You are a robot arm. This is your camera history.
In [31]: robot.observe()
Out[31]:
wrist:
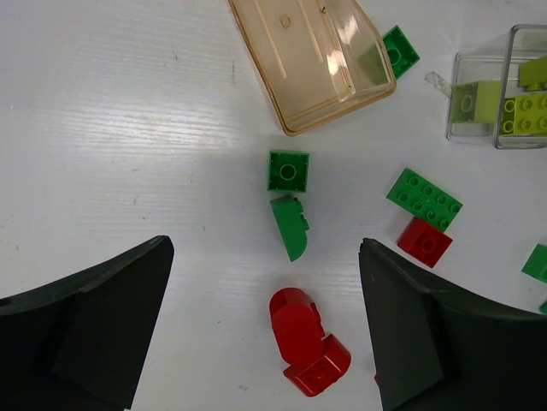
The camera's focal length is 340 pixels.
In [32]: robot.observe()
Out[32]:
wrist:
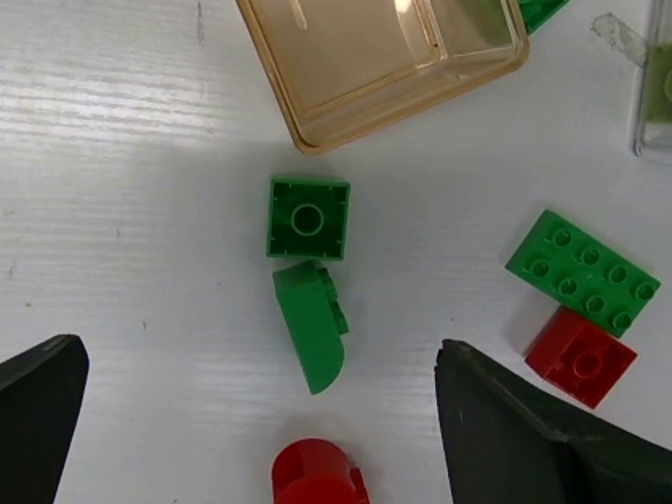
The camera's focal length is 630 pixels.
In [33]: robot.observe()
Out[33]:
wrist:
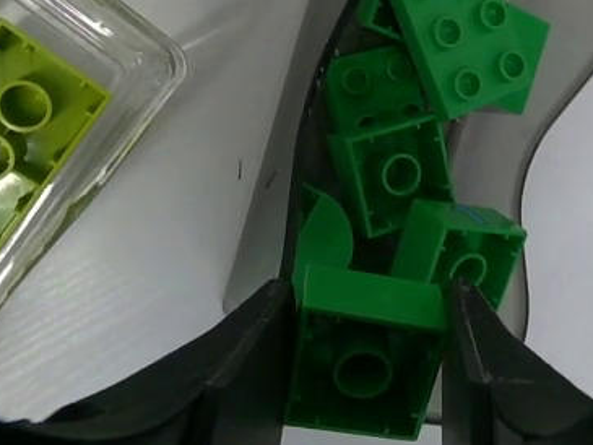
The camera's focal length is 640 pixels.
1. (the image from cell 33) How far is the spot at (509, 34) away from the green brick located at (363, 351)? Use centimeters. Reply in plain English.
The distance separating the spot at (509, 34) and the green brick located at (363, 351) is roughly 11.1 cm.
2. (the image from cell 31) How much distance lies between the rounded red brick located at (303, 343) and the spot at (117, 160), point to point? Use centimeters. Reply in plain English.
A string stretched from the rounded red brick located at (303, 343) to the spot at (117, 160) would measure 22.1 cm.
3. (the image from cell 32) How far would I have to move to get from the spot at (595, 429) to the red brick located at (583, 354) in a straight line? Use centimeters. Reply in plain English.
Straight-line distance, the spot at (595, 429) to the red brick located at (583, 354): 20.7 cm.
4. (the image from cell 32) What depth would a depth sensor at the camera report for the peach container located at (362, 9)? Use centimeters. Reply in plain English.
The distance from the camera to the peach container located at (362, 9) is 25.7 cm.
